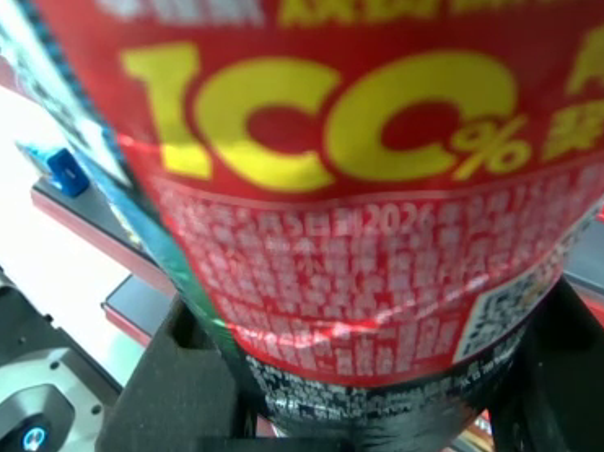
What's the distance from my viewpoint to the point at 61,394? Reply in plain English.
=> The distance between the lens and the point at 61,394 is 412 mm.
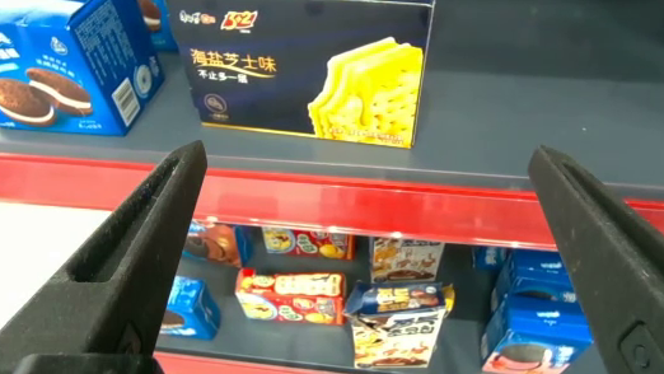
What's the distance from my viewpoint to the point at 24,23? Reply in plain English.
=> The distance between the lens and the point at 24,23 is 235 mm.
